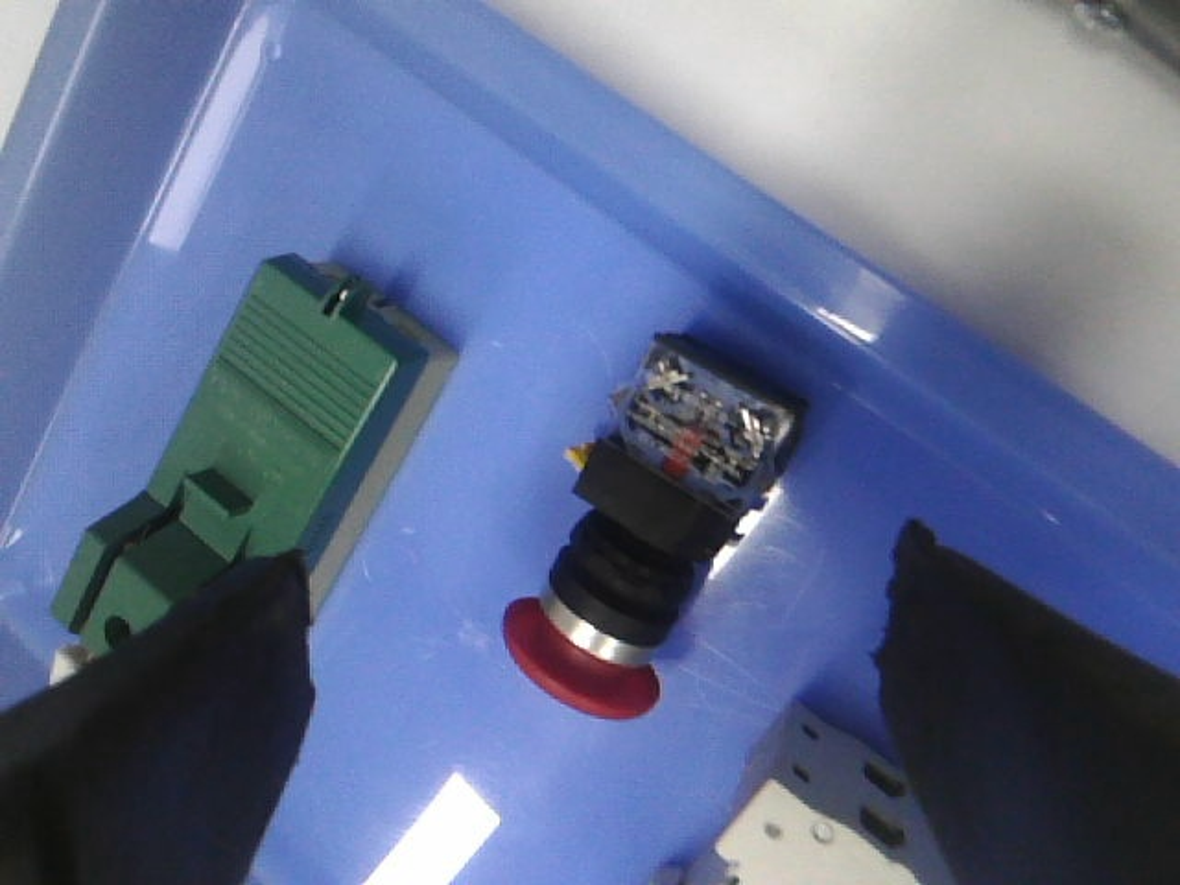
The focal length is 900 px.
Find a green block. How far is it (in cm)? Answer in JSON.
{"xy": [259, 443], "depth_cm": 21.4}
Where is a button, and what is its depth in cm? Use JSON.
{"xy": [646, 537], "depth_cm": 18.3}
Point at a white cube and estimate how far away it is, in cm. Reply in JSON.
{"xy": [812, 830], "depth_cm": 17.3}
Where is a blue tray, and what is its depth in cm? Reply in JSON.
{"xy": [461, 148], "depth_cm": 22.0}
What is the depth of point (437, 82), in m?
0.21
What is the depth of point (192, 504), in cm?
21.8
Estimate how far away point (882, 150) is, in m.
0.20
